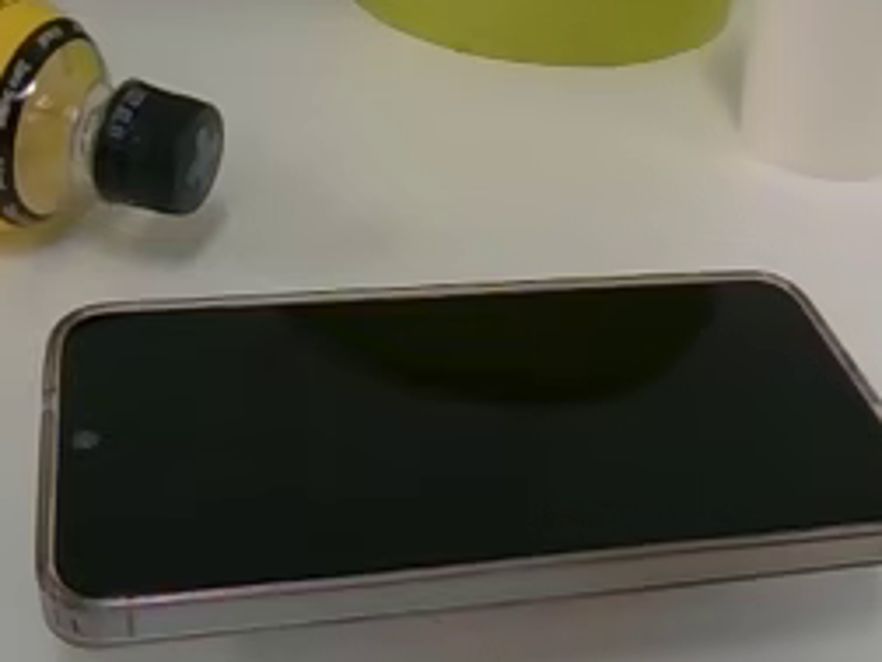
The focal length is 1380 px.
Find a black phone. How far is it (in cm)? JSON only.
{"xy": [169, 467], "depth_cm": 24.2}
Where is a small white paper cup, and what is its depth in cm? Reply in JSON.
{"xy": [845, 1], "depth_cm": 39.9}
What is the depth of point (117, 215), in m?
0.381
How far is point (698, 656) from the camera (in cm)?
26.8
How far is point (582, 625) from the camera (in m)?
0.272
